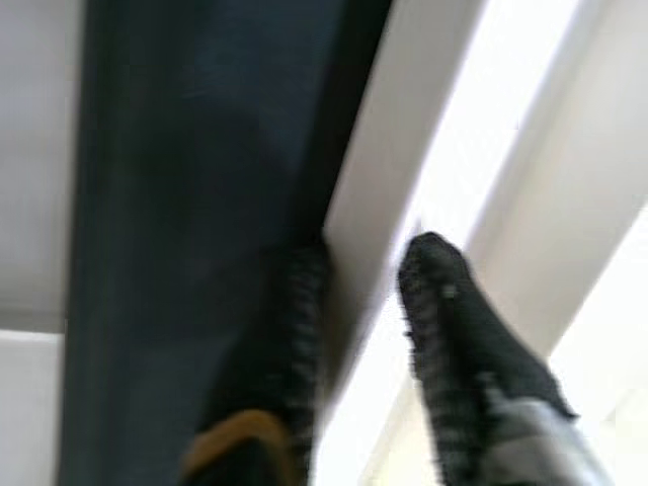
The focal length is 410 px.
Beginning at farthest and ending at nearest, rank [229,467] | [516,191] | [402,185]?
1. [516,191]
2. [402,185]
3. [229,467]

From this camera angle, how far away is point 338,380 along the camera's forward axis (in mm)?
97

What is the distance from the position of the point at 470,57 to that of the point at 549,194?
88 millimetres

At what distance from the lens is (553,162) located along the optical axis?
0.136m

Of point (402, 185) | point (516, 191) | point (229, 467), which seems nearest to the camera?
point (229, 467)

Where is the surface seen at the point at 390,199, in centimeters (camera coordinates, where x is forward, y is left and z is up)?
(8.6, -1.4, 0.8)

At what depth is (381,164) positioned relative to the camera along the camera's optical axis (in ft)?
0.290

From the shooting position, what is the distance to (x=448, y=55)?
73 millimetres

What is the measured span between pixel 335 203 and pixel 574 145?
0.288ft

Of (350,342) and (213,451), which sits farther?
(350,342)

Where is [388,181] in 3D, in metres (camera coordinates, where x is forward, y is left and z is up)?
(0.087, -0.014, 0.012)

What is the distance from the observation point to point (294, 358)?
2.58 inches

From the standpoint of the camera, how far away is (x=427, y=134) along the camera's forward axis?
7.6 cm

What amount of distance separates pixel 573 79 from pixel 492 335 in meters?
0.101

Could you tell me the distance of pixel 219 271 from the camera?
0.108 metres

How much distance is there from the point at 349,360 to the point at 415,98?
59 mm

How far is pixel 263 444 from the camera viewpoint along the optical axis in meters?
0.062

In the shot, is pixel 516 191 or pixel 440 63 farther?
pixel 516 191

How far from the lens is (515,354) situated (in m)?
0.065

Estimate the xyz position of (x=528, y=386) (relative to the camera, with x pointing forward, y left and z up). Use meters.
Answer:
(0.063, -0.032, -0.023)

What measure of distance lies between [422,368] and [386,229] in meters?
0.029

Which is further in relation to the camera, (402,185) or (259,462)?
(402,185)
